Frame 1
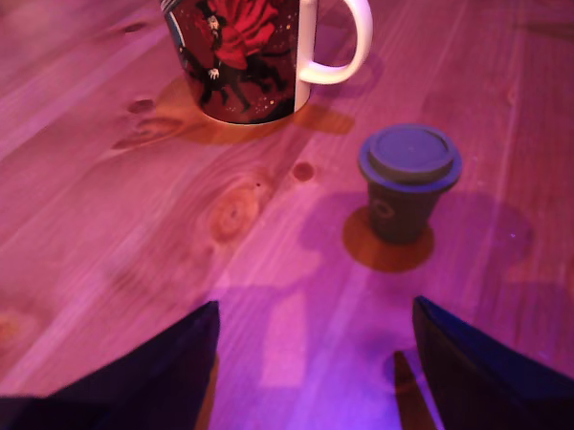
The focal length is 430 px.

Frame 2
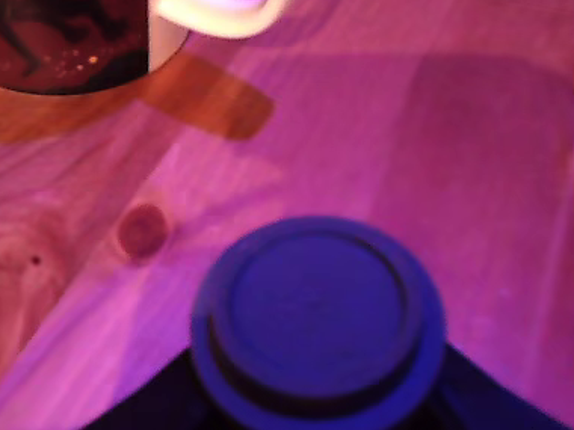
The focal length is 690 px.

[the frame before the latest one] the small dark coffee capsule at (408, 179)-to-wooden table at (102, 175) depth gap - 0.08 m.
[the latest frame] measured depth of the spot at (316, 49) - 0.19 m.
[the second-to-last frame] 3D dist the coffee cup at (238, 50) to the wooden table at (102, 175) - 0.09 m.
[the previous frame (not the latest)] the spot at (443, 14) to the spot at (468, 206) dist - 0.20 m.
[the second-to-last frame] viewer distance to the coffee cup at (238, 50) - 0.20 m.
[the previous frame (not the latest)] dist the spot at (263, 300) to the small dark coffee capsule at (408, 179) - 0.07 m.
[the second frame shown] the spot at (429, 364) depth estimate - 0.09 m.
